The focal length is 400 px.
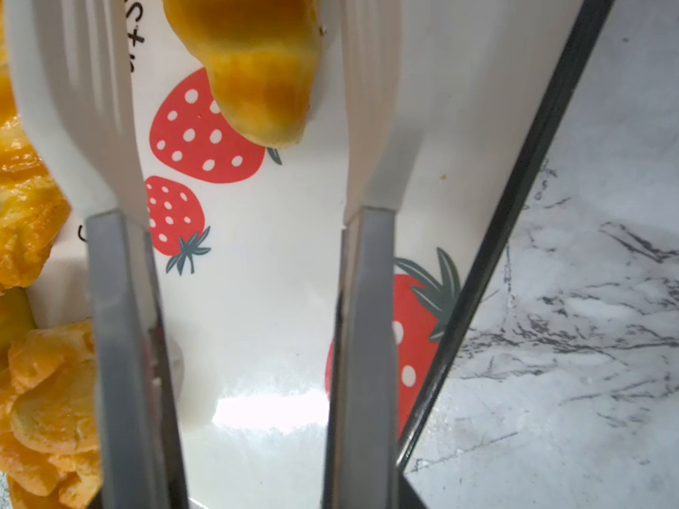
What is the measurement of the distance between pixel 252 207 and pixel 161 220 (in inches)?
1.77

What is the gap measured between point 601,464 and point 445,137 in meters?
0.128

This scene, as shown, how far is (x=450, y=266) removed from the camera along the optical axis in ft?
0.507

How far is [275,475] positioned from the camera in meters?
0.191

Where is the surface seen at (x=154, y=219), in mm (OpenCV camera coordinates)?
(-86, -15, 169)

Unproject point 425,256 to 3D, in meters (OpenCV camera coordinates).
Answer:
(0.030, 0.000, 0.159)

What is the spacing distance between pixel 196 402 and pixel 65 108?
16.0 cm

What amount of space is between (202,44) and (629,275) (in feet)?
0.531

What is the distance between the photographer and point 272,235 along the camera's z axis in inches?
6.48

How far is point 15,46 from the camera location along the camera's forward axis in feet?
0.174

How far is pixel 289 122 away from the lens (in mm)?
137

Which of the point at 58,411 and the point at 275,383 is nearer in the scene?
the point at 58,411

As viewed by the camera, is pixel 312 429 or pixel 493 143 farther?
pixel 312 429

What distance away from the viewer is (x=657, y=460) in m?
0.173

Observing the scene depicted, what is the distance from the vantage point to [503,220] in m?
0.141

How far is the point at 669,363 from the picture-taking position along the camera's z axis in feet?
0.539

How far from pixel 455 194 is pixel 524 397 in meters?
0.079

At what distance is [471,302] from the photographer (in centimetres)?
14.9

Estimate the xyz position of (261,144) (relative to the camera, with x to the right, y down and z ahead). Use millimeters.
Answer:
(-30, -38, 142)

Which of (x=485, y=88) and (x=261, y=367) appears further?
(x=261, y=367)

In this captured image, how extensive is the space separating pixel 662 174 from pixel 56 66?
176 mm
